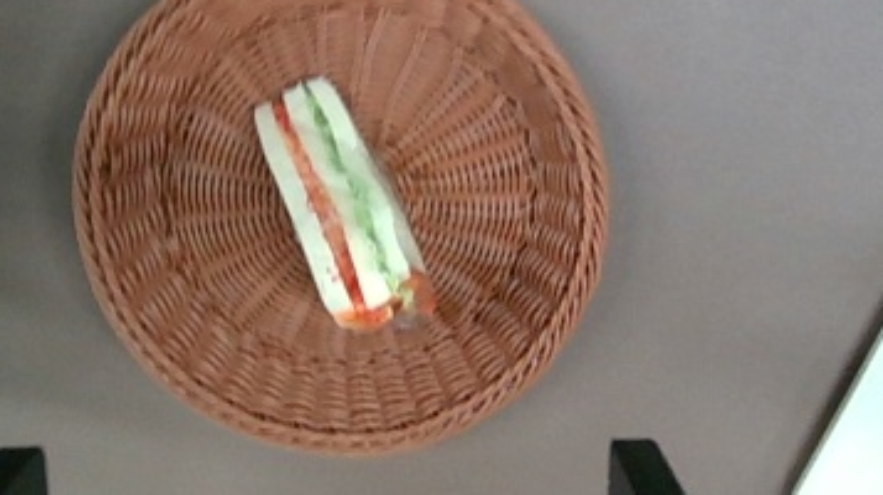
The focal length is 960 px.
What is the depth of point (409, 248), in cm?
48.4
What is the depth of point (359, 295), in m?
0.463
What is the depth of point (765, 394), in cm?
61.2
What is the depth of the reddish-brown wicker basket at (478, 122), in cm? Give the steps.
Actual size ≈ 29.0 cm
Edge pixels: (75, 196), (607, 196)
Size in pixels = 607 - 75 = 532 px
Depth = focal length · actual size / size in pixels = 960 · 29.0 / 532 = 52.3 cm
